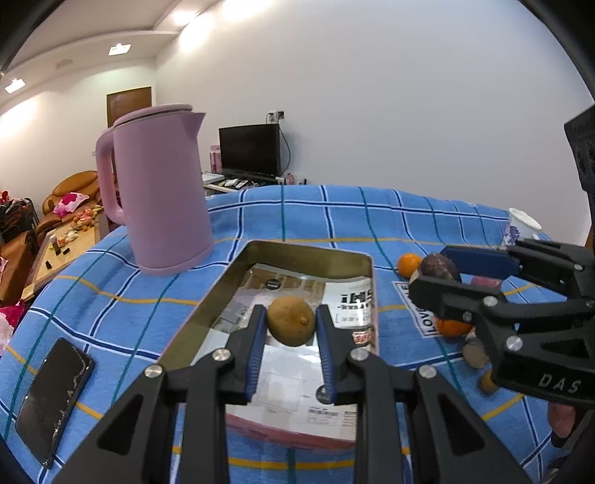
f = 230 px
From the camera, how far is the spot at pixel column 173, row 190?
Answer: 25.2cm
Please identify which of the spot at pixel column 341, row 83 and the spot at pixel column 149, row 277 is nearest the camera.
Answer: the spot at pixel column 149, row 277
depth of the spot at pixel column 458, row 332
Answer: 17.8cm
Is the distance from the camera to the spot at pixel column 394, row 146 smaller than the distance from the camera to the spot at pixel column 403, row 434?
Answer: no
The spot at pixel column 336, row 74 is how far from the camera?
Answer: 118.9cm
